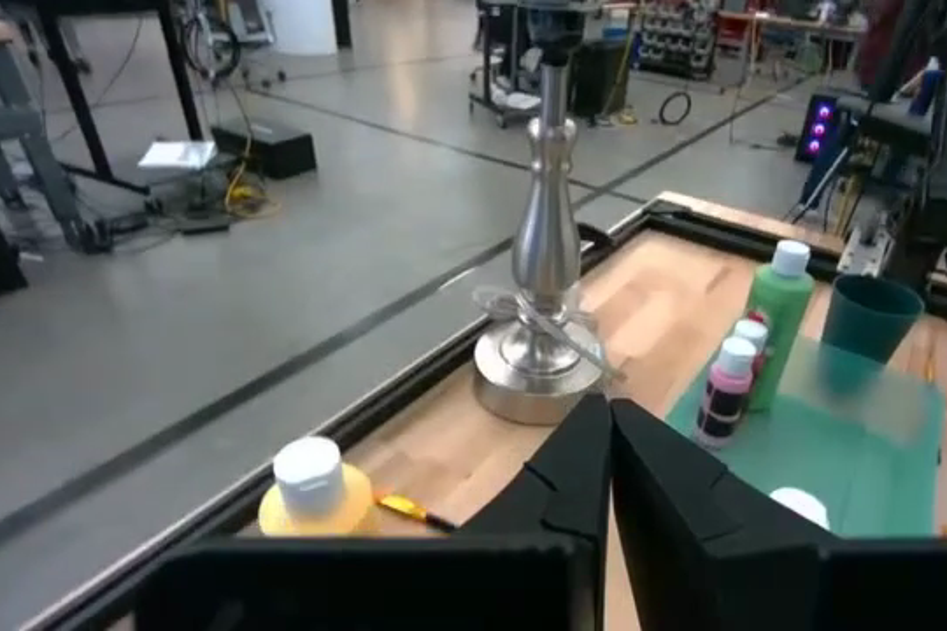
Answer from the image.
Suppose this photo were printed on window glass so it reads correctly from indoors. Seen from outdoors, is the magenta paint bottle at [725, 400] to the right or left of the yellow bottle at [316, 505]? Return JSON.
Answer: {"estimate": "left"}
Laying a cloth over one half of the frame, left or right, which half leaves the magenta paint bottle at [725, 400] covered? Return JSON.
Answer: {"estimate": "right"}
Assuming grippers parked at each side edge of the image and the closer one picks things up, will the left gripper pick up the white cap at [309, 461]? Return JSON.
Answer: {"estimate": "yes"}
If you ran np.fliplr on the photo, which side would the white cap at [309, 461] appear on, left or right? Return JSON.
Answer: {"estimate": "right"}
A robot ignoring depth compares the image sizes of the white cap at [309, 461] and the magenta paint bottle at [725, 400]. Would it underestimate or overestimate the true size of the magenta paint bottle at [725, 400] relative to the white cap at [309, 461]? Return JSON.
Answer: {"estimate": "underestimate"}
